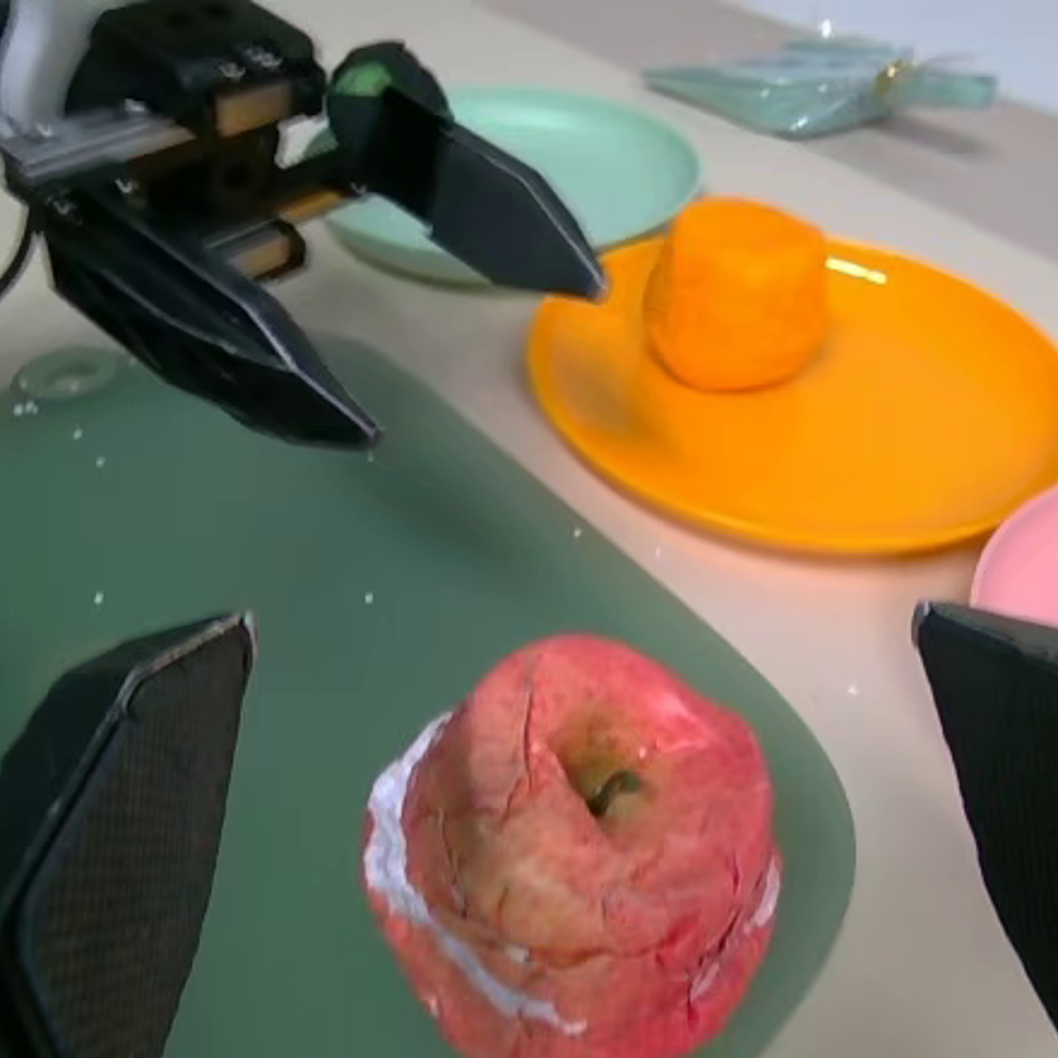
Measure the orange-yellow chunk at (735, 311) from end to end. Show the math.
Physical span ~ 7.3 cm
Edge pixels: (735, 198), (735, 390)
Span in pixels = 390 - 198 = 192 px
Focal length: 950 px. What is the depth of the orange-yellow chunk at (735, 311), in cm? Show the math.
Depth = focal length * physical span / span in pixels = 950 * 7.3 / 192 = 36.1 cm
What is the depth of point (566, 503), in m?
0.313
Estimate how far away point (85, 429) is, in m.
0.330
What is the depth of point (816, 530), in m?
0.300
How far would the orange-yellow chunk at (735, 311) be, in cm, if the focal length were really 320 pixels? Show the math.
Depth = focal length * physical span / span in pixels = 320 * 7.3 / 192 = 12.2 cm
